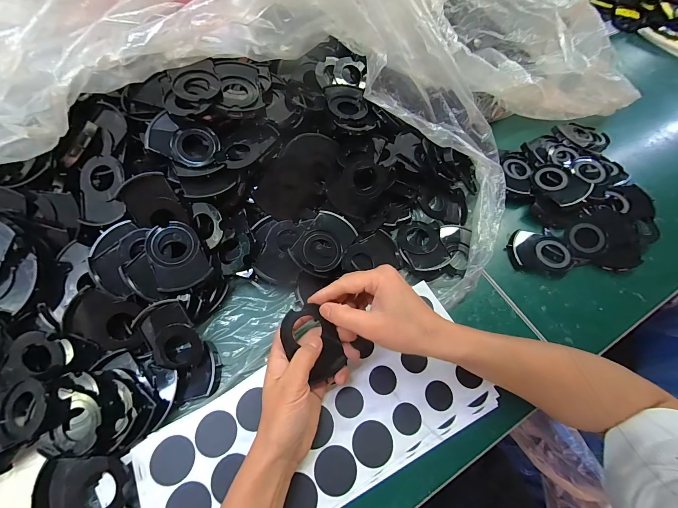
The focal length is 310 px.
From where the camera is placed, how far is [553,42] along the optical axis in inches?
20.23

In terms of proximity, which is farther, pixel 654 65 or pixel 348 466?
pixel 654 65

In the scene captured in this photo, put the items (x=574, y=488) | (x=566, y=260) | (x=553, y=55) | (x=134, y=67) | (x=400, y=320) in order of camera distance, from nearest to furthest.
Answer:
1. (x=400, y=320)
2. (x=134, y=67)
3. (x=566, y=260)
4. (x=553, y=55)
5. (x=574, y=488)

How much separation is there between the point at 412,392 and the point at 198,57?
462 mm

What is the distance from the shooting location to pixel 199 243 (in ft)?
1.160

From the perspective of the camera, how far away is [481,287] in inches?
15.66

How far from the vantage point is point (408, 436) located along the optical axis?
313mm

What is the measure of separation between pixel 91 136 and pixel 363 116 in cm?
33.0

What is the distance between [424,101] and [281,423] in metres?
0.431

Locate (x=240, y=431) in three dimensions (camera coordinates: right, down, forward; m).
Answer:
(-0.098, 0.177, 0.309)

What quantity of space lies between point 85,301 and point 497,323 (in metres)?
0.519

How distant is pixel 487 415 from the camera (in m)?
0.323

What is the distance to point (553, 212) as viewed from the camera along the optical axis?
0.435 meters

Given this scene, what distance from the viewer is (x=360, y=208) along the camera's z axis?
0.398 metres

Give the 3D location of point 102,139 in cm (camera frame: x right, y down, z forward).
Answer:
(-27.6, -13.5, 36.3)

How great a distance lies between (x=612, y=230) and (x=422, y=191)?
0.252 metres

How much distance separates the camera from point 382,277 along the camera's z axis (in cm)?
28.3

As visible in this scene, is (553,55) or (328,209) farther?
(553,55)

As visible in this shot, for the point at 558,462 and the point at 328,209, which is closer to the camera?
the point at 328,209

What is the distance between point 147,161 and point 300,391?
344 mm

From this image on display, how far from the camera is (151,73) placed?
14.60 inches

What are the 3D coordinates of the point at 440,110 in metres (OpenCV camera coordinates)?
(0.146, -0.207, 0.448)

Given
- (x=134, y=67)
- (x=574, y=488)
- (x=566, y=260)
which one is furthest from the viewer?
(x=574, y=488)
